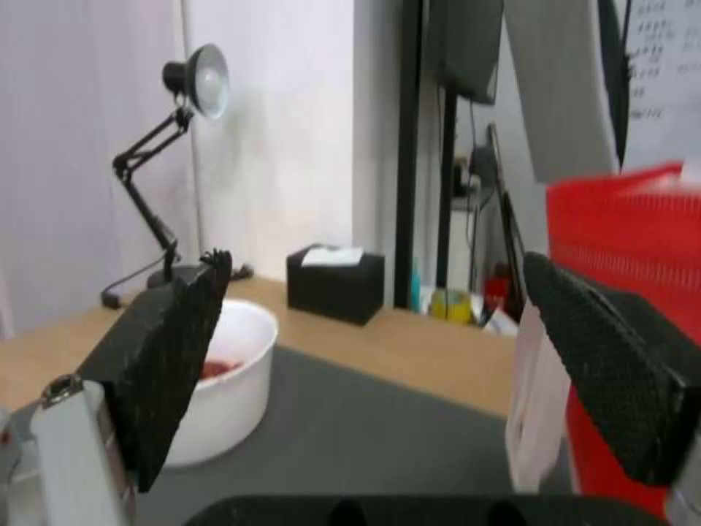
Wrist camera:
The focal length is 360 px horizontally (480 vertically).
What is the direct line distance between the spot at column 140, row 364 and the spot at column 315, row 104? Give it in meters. 0.868m
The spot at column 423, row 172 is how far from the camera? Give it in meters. 1.407m
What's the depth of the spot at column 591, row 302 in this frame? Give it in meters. 0.093m
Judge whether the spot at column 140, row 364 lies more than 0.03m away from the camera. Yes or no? Yes
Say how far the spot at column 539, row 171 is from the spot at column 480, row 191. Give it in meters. 0.444m
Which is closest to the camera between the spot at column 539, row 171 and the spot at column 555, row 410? The spot at column 555, row 410
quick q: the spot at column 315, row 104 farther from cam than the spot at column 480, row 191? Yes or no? No
